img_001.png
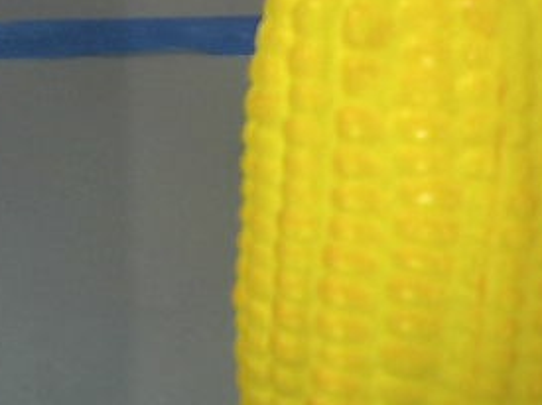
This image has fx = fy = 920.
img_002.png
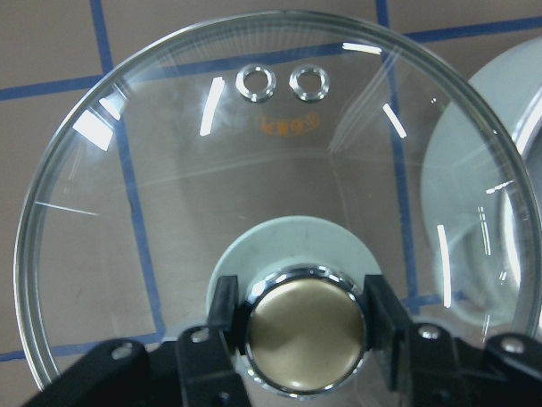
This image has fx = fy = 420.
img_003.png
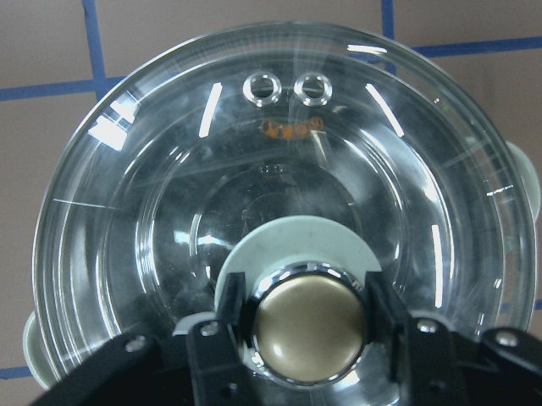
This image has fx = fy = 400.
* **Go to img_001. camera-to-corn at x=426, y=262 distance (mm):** 118
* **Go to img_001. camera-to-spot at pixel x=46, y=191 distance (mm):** 233
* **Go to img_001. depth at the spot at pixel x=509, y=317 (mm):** 120
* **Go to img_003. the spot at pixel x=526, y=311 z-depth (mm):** 179
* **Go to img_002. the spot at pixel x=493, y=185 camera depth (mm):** 206
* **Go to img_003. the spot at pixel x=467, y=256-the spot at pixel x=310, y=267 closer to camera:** spot at pixel x=310, y=267
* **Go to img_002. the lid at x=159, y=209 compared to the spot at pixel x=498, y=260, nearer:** spot at pixel x=498, y=260
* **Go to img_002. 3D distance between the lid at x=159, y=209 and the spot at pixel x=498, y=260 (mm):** 278
